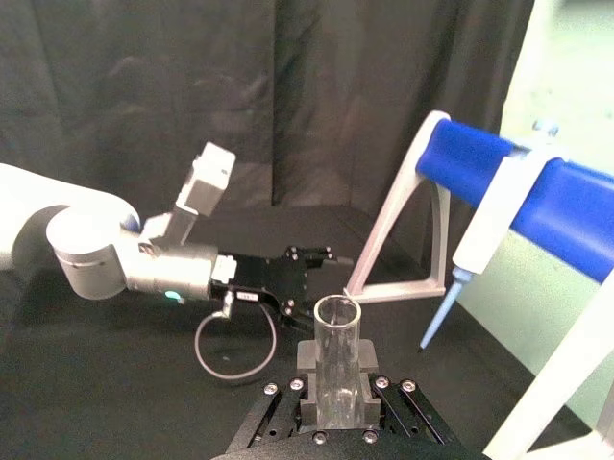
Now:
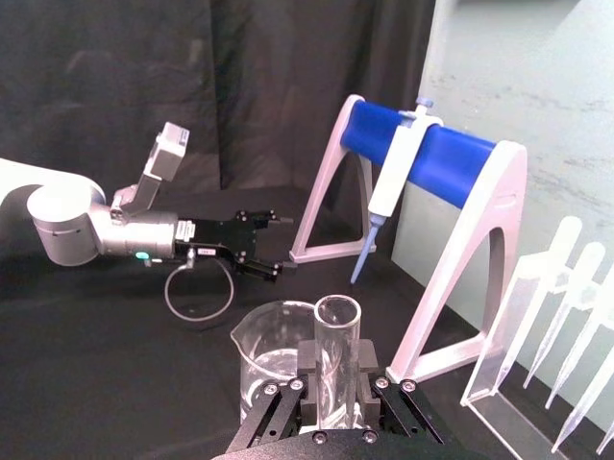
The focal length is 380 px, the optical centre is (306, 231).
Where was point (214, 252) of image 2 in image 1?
[257, 297]
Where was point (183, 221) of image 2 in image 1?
[222, 256]
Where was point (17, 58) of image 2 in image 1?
[74, 61]
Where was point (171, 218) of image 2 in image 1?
[209, 253]
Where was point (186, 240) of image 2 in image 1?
[225, 281]
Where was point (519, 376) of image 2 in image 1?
out of view
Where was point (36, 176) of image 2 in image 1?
[66, 194]
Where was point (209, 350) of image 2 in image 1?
[242, 414]
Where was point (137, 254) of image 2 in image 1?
[167, 294]
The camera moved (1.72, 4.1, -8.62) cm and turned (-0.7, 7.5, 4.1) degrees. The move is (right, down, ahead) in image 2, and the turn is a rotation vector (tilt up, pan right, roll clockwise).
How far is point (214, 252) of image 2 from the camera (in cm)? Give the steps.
In image 1: (257, 297)
Lens distortion: small
With the camera's turn undone = (257, 297) rotated by (0.7, -7.5, -4.1) degrees = (210, 299)
Disparity in y = 299 - 252 = 47 px
Pixels from centre = 299 - 231 = 68 px
Depth = (focal length × move down - pixels from centre × move ahead) / disparity = (380 × 4.1 - 68 × (-8.62)) / 47 = (1558 - (-586.16)) / 47 = 2144.16 / 47 = 45.6 cm
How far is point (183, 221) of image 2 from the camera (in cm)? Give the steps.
In image 1: (222, 256)
Lens distortion: small
With the camera's turn undone = (222, 256) rotated by (0.7, -7.5, -4.1) degrees = (170, 260)
Disparity in y = 260 - 221 = 39 px
Pixels from centre = 260 - 231 = 29 px
Depth = (focal length × move down - pixels from centre × move ahead) / disparity = (380 × 4.1 - 29 × (-8.62)) / 39 = (1558 - (-249.98)) / 39 = 1807.98 / 39 = 46.4 cm
